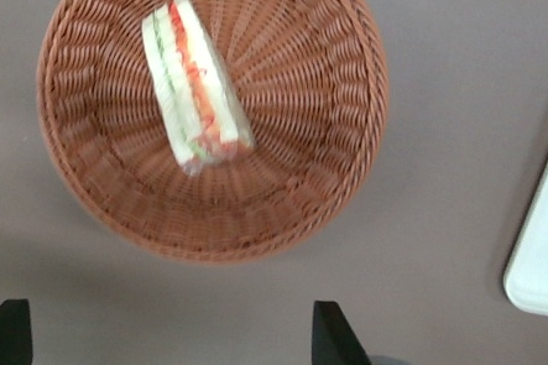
the round reddish-brown woven wicker basket at [291, 26] alignment move from the gripper's centerline:
right: 8.3 cm and up: 11.9 cm
